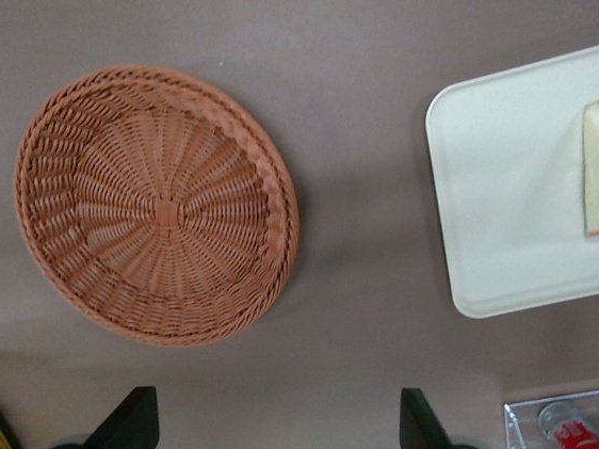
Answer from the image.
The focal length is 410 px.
The gripper is lined up with the basket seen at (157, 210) once it moves 159 mm to the left and 59 mm up.
In the gripper's forward direction, the gap from the tips to the basket measures 308 mm.
